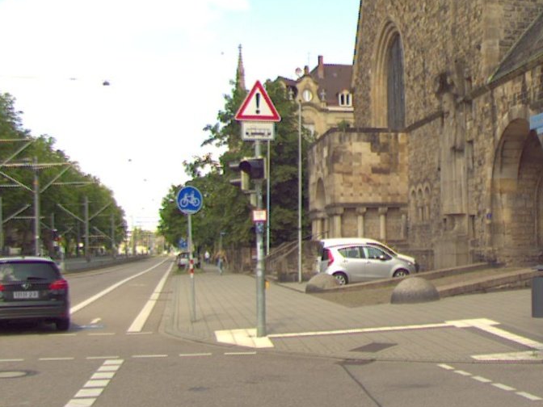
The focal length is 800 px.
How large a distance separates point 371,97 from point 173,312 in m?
25.9

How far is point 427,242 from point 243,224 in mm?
18482

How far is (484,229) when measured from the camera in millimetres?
27757

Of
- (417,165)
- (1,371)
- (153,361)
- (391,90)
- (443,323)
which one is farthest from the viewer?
(391,90)

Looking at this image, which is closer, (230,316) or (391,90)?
(230,316)

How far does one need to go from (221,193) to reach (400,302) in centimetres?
3735

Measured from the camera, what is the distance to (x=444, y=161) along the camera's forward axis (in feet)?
99.9

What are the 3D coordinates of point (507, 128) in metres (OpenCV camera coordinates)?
(7.86, -2.43, 25.99)

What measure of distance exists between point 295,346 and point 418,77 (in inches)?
958

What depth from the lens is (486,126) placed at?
1087 inches

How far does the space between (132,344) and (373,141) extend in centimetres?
2470

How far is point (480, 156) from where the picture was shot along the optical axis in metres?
28.2

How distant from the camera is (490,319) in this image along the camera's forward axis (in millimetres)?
15318

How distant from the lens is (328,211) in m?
38.5

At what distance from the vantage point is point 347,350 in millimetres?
12508

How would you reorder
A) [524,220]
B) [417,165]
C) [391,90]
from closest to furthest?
[524,220] < [417,165] < [391,90]

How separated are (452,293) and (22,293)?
34.4 ft

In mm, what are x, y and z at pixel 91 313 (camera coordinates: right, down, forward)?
(-4504, 2740, 21567)

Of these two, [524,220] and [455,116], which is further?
[455,116]

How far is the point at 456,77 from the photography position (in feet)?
97.2

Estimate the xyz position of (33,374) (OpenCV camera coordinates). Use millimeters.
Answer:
(-2971, 2113, 10847)

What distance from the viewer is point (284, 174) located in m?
50.3

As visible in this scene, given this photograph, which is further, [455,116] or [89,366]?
[455,116]
